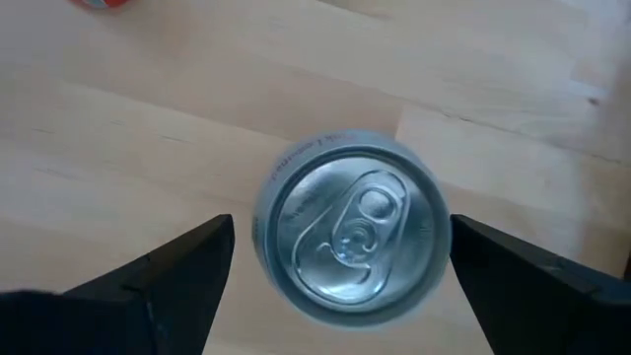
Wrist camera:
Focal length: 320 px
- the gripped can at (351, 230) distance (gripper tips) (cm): 1.4
